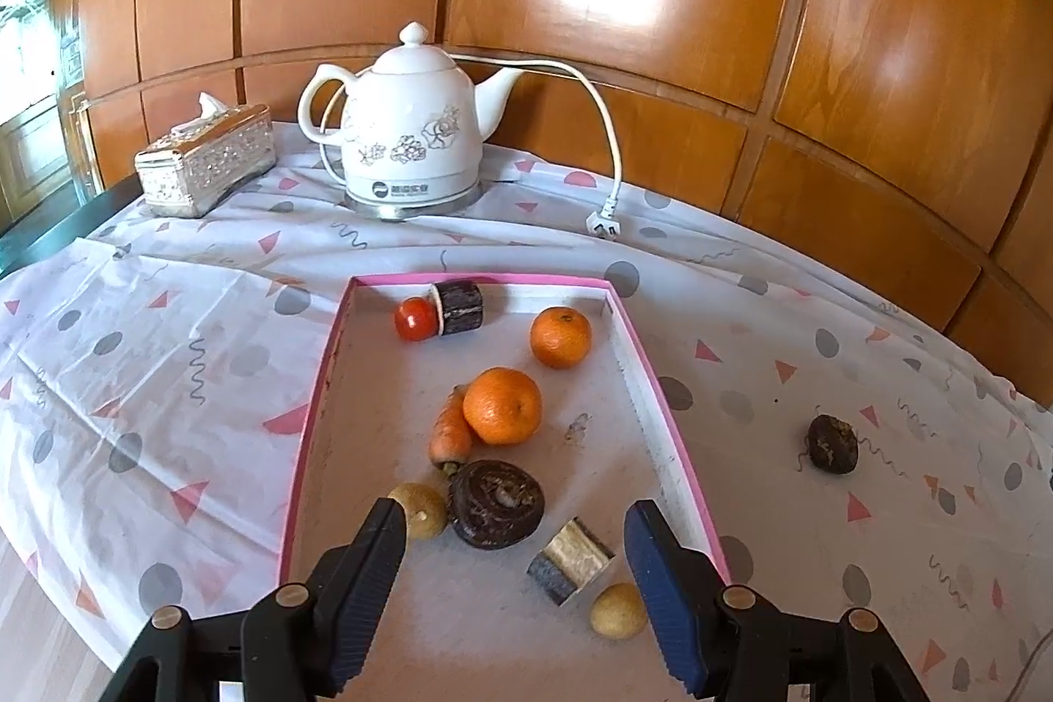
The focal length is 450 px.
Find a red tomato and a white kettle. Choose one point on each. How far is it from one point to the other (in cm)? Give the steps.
Red tomato: at (416, 322), depth ~ 28.2 cm
White kettle: at (416, 123), depth ~ 35.9 cm
Difference in the image plane ~ 20.4 cm
Depth difference = 35.9 - 28.2 = 7.7 cm
Straight-line distance = sqrt(difference in the image plane**2 + depth difference**2) = sqrt(20.4**2 + 7.7**2) = 21.8 cm
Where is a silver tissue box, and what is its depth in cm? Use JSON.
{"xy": [209, 156], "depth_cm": 39.8}
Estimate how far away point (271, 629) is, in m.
0.06
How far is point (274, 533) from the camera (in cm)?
19.5
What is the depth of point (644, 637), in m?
0.18
